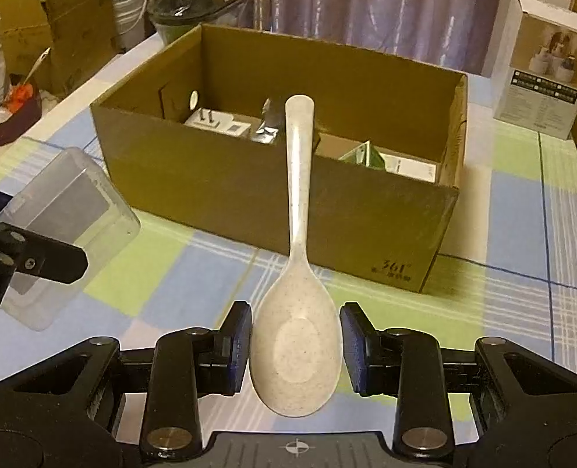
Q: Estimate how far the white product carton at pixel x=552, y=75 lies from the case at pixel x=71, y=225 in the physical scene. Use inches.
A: 24.3in
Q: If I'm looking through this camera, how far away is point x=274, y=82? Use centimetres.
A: 51.8cm
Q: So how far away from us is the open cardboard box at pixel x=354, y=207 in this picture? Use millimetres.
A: 340mm
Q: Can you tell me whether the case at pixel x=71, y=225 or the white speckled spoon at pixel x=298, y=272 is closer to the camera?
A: The white speckled spoon
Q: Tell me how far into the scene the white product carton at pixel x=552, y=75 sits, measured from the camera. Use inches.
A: 20.2in
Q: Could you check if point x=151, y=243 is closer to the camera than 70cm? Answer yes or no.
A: Yes
